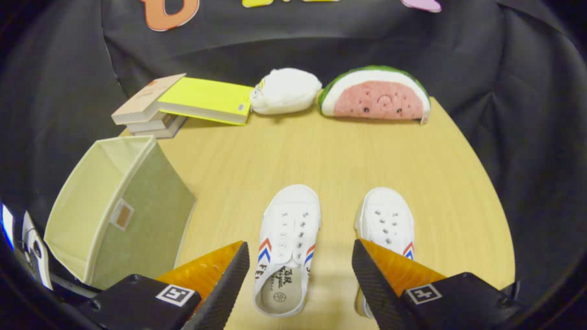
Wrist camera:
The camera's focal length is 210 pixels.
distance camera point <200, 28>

564 mm

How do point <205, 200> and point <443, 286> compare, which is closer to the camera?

point <443, 286>

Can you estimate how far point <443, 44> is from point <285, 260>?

908 mm

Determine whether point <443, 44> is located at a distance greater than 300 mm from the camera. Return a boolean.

true

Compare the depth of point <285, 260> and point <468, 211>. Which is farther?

point <468, 211>

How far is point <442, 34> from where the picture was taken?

465 mm

